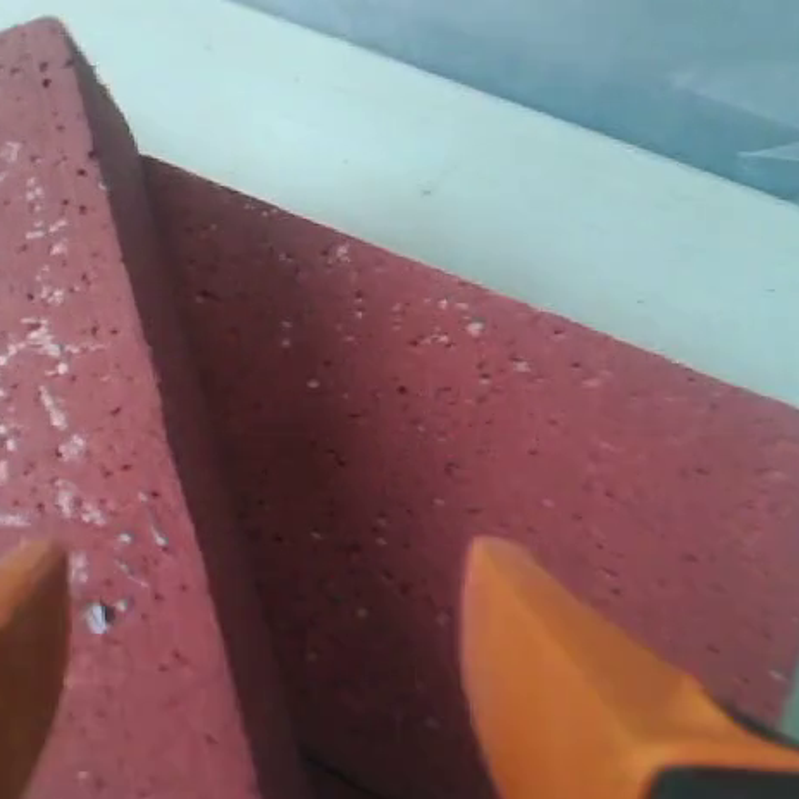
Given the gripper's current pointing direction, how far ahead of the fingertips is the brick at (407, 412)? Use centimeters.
About 9.1cm
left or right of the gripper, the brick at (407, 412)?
Right
